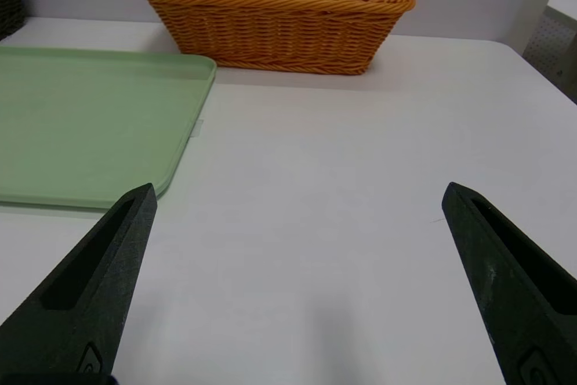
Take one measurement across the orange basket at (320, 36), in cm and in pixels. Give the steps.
Physical size: about 23.6 cm
Edge pixels: (173, 37), (385, 37)
Size in pixels = 385 - 173 = 212 px
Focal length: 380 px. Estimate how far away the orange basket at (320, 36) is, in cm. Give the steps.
Depth = focal length * physical size / size in pixels = 380 * 23.6 / 212 = 42.3 cm
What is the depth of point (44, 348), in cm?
6.4
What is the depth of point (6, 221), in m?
0.255
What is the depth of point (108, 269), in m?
0.082
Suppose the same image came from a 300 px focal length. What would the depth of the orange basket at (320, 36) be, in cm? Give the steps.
Depth = focal length * physical size / size in pixels = 300 * 23.6 / 212 = 33.4 cm
